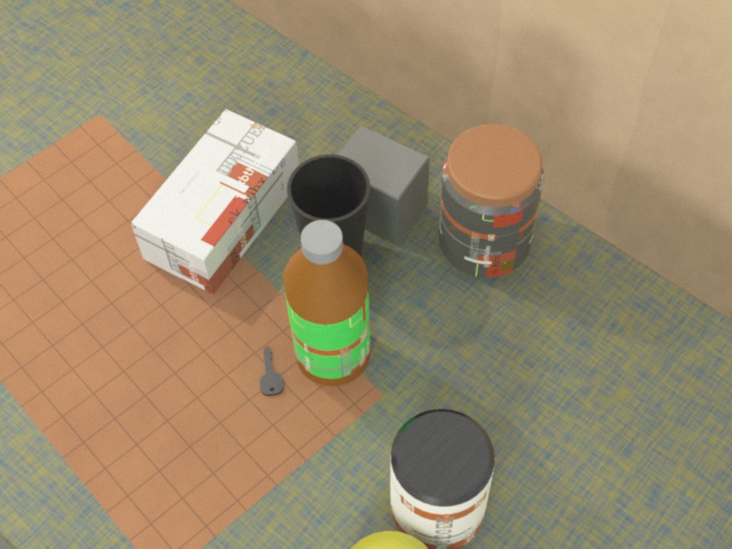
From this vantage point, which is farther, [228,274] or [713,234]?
[713,234]

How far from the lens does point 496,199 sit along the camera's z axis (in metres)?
0.886

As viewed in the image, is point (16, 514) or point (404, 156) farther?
point (404, 156)

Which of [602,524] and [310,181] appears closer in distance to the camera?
[602,524]

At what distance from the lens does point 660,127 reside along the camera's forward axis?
1123mm

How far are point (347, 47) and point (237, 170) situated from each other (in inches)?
19.31

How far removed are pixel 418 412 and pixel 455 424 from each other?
0.128 m

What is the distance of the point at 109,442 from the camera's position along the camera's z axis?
0.912 meters

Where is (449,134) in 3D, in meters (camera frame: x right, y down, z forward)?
(0.105, -0.177, 1.400)

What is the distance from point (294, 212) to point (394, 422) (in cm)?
19.2

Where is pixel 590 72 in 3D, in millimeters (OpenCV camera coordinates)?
(231, -208, 1138)

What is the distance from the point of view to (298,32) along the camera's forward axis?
4.854ft

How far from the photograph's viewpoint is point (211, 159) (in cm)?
98.9

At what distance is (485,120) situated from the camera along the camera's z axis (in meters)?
1.324

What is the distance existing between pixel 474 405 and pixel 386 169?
0.217 meters

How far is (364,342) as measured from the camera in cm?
90.2

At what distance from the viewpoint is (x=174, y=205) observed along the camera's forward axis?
964 mm
